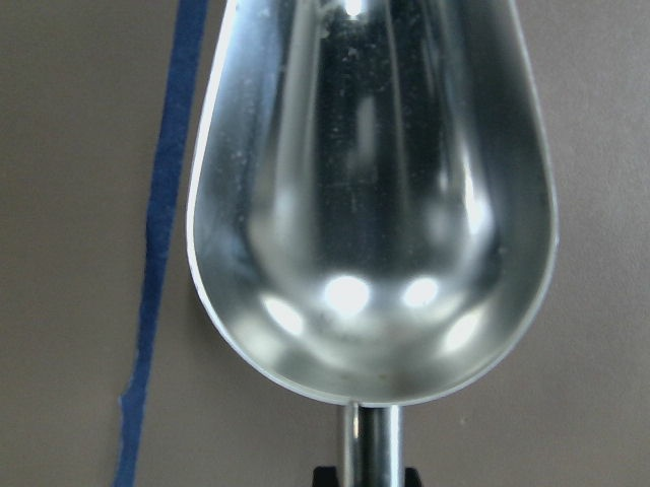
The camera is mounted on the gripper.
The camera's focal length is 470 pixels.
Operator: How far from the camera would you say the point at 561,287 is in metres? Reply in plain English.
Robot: From the lens, the point at 561,287 is about 0.174 m away.
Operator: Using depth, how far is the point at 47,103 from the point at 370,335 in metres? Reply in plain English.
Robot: Straight-line distance, the point at 47,103 to the point at 370,335: 0.136 m.
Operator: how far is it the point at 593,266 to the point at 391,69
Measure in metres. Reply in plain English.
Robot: Taking depth into account, the point at 593,266 and the point at 391,69 are 0.104 m apart.
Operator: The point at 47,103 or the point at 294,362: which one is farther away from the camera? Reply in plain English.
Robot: Comparing the point at 47,103 with the point at 294,362, the object at greater depth is the point at 47,103.
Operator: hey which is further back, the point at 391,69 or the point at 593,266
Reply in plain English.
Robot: Of the point at 391,69 and the point at 593,266, the more distant from the viewpoint is the point at 593,266.
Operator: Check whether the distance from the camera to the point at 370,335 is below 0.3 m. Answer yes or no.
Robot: yes
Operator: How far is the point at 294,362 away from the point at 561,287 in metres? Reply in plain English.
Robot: The real-world distance between the point at 294,362 and the point at 561,287 is approximately 0.105 m.
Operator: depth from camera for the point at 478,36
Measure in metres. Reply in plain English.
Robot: Seen from the camera, the point at 478,36 lies at a depth of 0.156 m.
